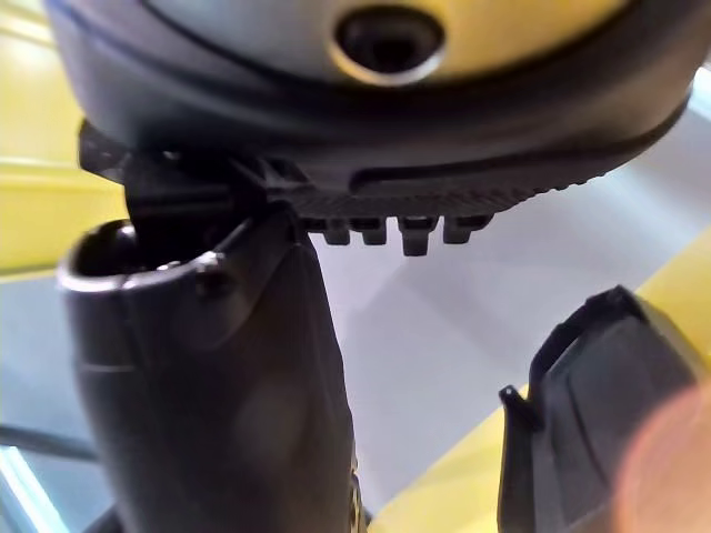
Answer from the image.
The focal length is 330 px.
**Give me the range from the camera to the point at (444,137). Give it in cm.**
Approximately 5.2 centimeters.

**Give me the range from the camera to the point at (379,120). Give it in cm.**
Approximately 5.1 centimeters.

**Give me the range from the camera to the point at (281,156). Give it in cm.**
Approximately 5.6 centimeters.

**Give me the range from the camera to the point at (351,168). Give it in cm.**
Approximately 6.0 centimeters.

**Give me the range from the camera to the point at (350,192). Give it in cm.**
Approximately 6.7 centimeters.

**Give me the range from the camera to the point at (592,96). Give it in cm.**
Approximately 4.8 centimeters.

